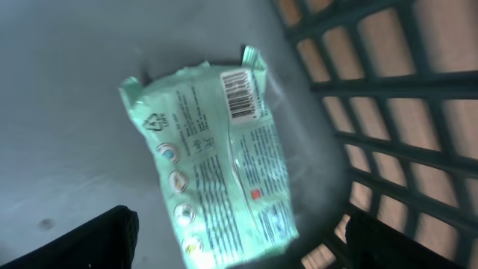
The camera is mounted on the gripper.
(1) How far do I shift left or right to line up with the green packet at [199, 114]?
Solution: Left: 0.8 in.
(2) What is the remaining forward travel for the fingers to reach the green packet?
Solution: 1.8 in.
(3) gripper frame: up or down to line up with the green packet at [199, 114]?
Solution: Up.
